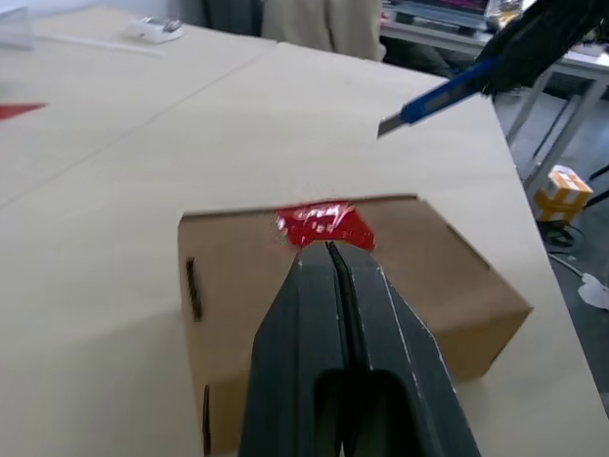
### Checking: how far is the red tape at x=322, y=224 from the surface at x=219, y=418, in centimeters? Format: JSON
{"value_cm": 9.7}

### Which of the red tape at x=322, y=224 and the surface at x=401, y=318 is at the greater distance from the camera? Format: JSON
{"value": "red tape at x=322, y=224"}

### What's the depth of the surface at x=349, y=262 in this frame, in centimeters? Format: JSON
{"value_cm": 7.7}

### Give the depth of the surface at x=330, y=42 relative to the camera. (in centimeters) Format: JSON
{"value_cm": 93.6}

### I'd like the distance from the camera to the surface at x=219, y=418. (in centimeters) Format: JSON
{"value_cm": 13.5}

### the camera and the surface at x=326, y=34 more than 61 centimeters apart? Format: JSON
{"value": true}

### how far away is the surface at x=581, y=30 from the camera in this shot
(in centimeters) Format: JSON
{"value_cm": 20.1}

